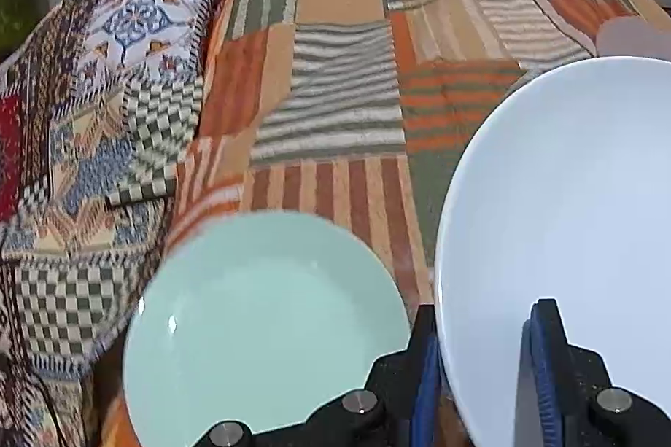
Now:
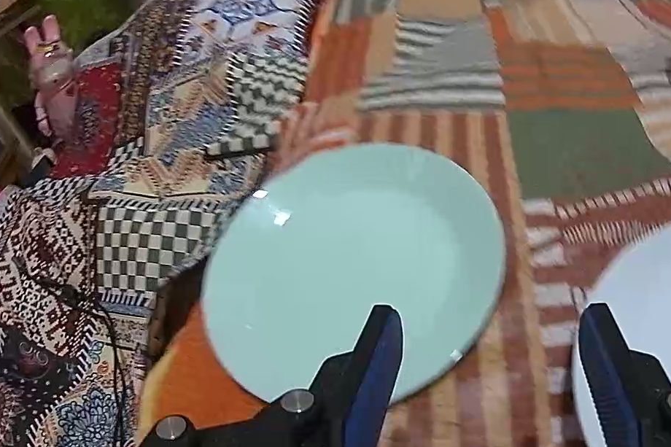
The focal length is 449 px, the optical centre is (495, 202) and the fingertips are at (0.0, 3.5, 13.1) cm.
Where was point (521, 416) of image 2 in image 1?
out of view
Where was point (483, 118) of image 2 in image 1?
[382, 164]
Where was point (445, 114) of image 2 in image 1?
[342, 162]
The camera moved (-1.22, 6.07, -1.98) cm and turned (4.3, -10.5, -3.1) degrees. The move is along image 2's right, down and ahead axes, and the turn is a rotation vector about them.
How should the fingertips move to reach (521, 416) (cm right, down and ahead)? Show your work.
In image 1: out of view, so can't triangulate
Estimated depth ≈ 19.1 cm
Right of the camera ≈ 1.2 cm
Down from the camera ≈ 9.9 cm
Offset = (right, down, depth) − fingertips = (1.2, 9.9, 19.1) − (0.0, 3.5, 13.1) = (1.2, 6.4, 6.0) cm
Would closing now pinch that exact spot? no
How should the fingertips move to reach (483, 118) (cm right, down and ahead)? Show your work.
In image 1: (382, 164)
Lens distortion: small
With the camera's turn undone = (382, 164) rotated by (-4.3, 10.5, 3.1) degrees = (468, 195)
Shift in y = 195 − 118 = 77 px
Pixels from centre = 195 − 202 = -7 px
Depth = (focal length × move down − pixels from centre × move ahead) ÷ shift = (449 × 6.07 − (-7) × (-1.98)) ÷ 77 = (2725.43 − 13.86) ÷ 77 = 2711.57 ÷ 77 = 35.2 cm
Right of the camera = (x − centre x) × depth ÷ focal length = (483 − 495) × 35.2 ÷ 449 = -0.9 cm
Down from the camera = (y − centre y) × depth ÷ focal length = (118 − 202) × 35.2 ÷ 449 = -6.6 cm
Offset = (right, down, depth) − fingertips = (-0.9, -6.6, 35.2) − (0.0, 3.5, 13.1) = (-0.9, -10.1, 22.1) cm
Would closing now pinch that exact spot? no
